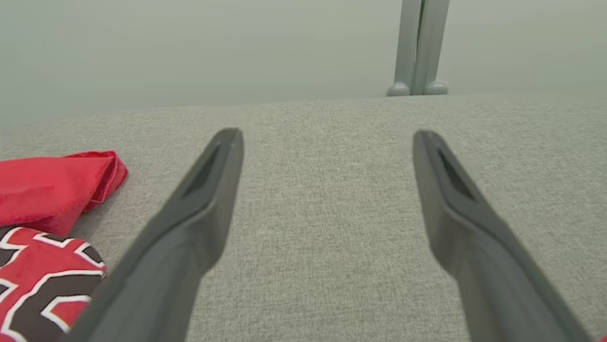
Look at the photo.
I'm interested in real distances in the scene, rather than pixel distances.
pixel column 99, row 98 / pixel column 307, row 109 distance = 18.4 in.
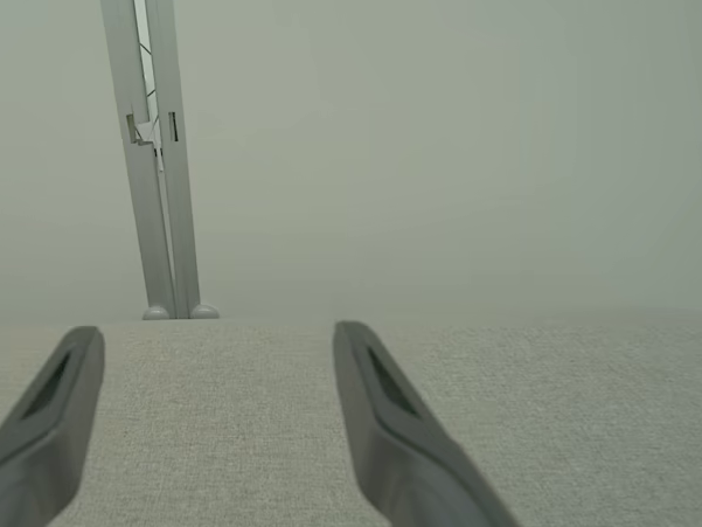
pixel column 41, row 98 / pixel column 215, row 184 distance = 9.4 in.
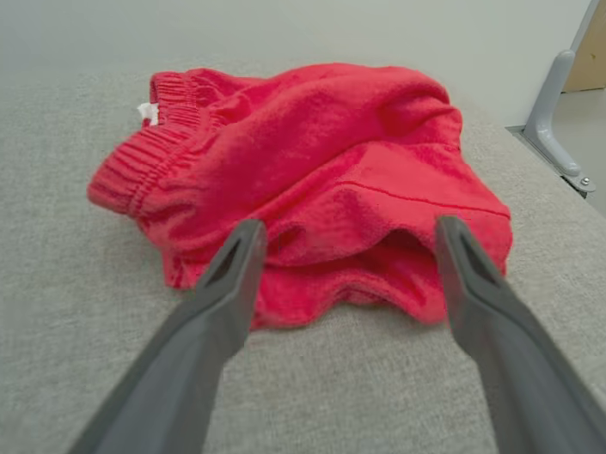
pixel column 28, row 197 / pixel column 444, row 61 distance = 26.6 in.
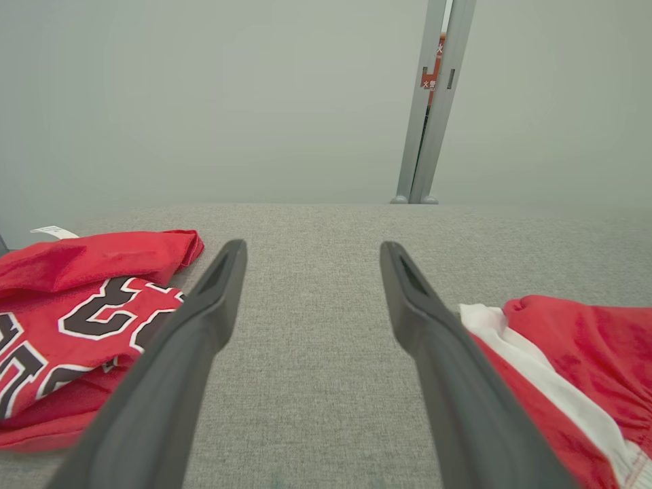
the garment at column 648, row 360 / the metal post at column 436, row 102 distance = 22.1 in.
